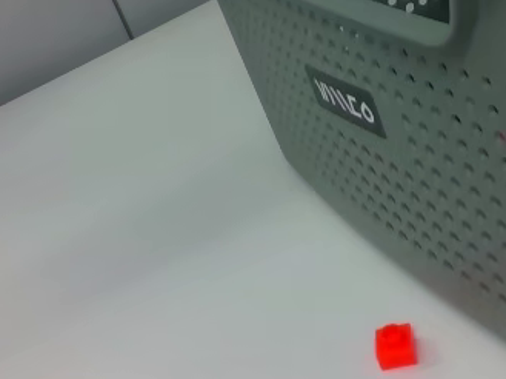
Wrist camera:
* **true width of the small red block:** 17 mm
